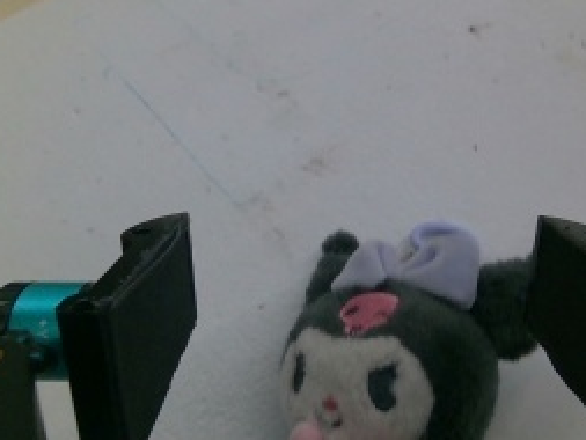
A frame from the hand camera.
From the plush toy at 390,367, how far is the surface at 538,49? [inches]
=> 8.5 inches
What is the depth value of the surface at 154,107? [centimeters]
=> 28.6 centimeters
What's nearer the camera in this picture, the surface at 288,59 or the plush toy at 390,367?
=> the plush toy at 390,367
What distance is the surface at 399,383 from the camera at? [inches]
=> 5.1 inches
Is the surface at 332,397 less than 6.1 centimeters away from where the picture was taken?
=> no
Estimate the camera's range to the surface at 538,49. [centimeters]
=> 26.4 centimeters
